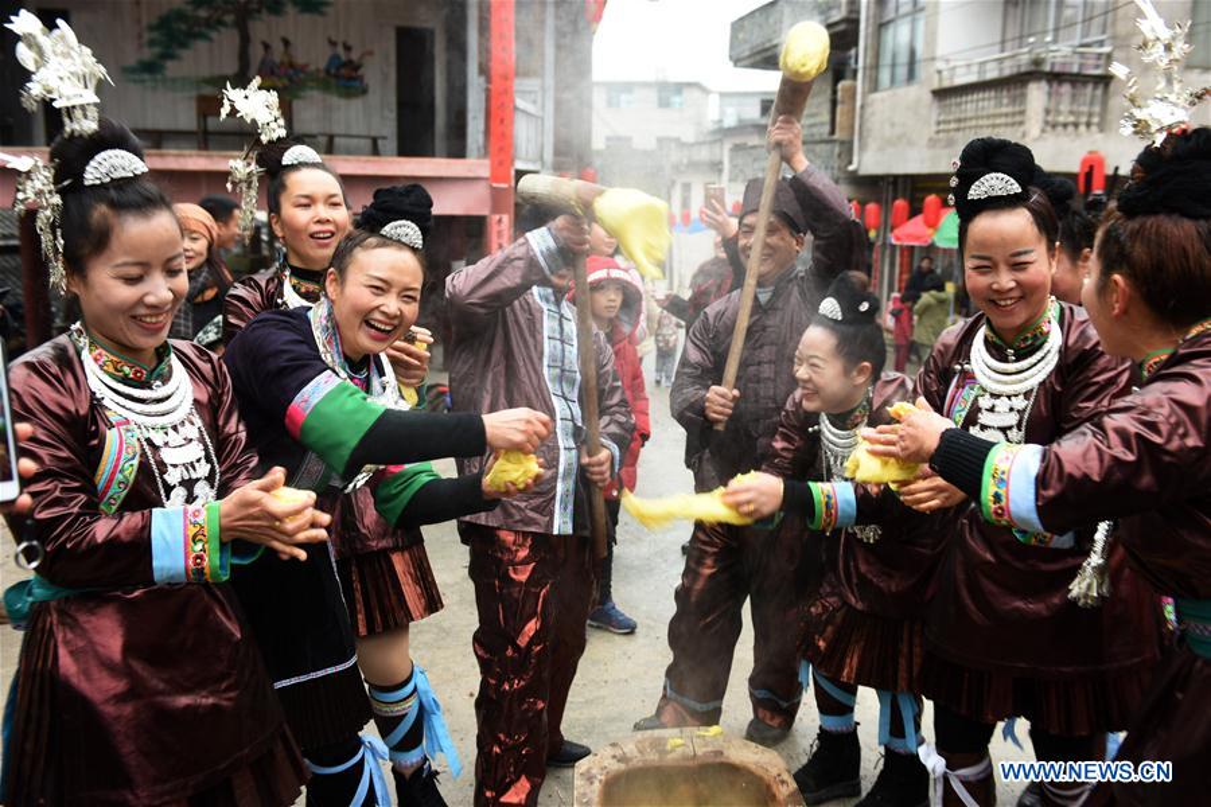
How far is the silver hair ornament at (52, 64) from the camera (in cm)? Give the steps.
Edges: (5, 23), (99, 128)
Actual span ≈ 28.3 cm
Span in the image = √((99 - 5)² + (128 - 23)²) = 141 px
Focal length ≈ 900 px
Depth = focal length · actual span / span in the image = 900 · 28.3 / 141 = 180.6 cm
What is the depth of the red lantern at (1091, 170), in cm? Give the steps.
Edges: (1091, 150), (1091, 194)
Actual span ≈ 39.8 cm
Span in the image = 194 - 150 = 44 px
Depth = focal length · actual span / span in the image = 900 · 39.8 / 44 = 814.1 cm
